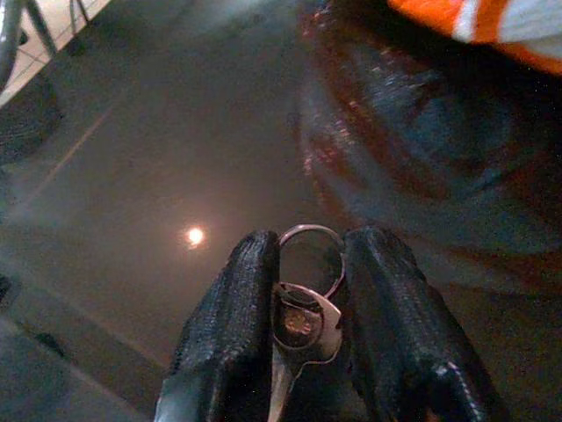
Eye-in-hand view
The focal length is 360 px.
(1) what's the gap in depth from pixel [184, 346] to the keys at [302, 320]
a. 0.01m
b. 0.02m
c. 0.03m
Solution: c
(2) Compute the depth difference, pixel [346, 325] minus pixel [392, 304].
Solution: 0.03m
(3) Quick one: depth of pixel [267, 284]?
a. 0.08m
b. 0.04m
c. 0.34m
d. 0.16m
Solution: a
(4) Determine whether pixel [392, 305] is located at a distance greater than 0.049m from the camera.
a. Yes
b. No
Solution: a
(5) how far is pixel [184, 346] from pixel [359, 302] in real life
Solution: 0.04m
